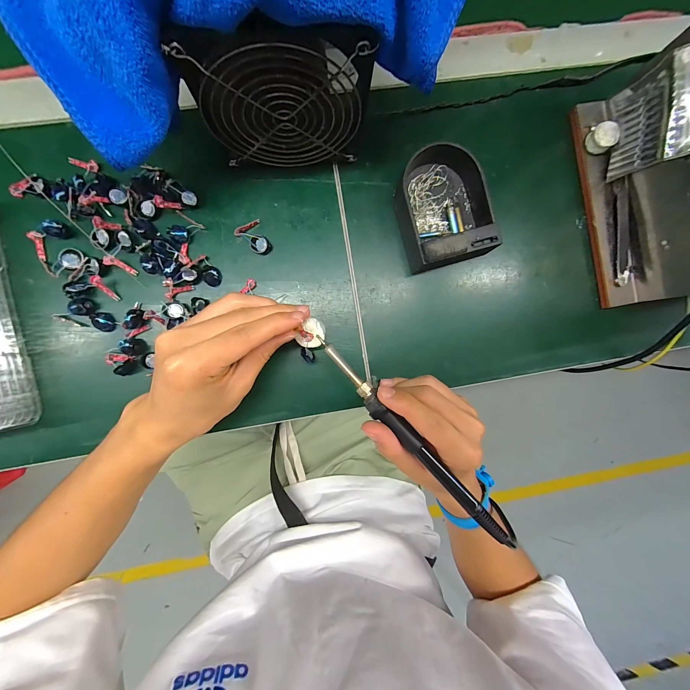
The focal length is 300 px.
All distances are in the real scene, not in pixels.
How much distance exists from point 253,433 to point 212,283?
12.62 inches

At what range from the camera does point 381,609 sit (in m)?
0.293

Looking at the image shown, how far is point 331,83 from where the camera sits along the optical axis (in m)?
0.194

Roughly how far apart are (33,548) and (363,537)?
0.332m

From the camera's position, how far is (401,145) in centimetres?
28.2

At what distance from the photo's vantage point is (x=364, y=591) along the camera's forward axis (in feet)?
1.039

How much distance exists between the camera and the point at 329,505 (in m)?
0.431

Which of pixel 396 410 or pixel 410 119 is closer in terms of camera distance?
pixel 396 410

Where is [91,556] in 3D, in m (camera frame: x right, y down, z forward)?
(-0.227, 0.190, 0.266)

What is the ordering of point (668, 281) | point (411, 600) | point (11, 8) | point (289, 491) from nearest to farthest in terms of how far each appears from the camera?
point (11, 8)
point (668, 281)
point (411, 600)
point (289, 491)

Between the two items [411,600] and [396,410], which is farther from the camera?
[411,600]

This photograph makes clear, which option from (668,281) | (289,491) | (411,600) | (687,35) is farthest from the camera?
(289,491)

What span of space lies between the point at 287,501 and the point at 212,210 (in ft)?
1.243

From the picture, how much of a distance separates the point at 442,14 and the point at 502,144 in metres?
0.157

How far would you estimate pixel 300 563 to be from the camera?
14.12 inches

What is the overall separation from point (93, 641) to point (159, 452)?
153mm

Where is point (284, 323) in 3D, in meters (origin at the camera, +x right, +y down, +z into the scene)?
(-0.043, -0.015, 0.208)

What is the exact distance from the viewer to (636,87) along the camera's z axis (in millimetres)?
257

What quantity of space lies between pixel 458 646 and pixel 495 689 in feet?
0.143

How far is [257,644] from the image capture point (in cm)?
26.2

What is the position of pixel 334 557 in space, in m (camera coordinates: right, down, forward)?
(-0.014, 0.270, 0.376)

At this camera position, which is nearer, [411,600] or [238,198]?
[238,198]

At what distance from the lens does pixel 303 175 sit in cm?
28.1
